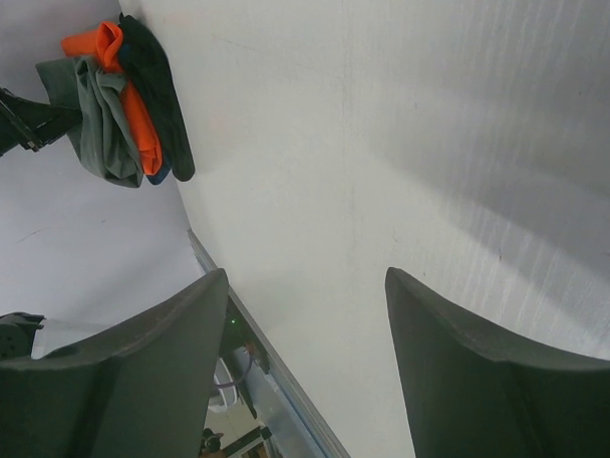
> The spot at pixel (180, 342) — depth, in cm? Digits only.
9.5
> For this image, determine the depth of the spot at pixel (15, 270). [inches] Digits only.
30.5
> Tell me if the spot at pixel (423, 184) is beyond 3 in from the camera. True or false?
True
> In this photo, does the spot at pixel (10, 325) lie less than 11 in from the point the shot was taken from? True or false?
False
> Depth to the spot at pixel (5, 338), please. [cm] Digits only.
55.7
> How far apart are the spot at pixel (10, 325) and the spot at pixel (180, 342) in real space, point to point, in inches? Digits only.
24.4
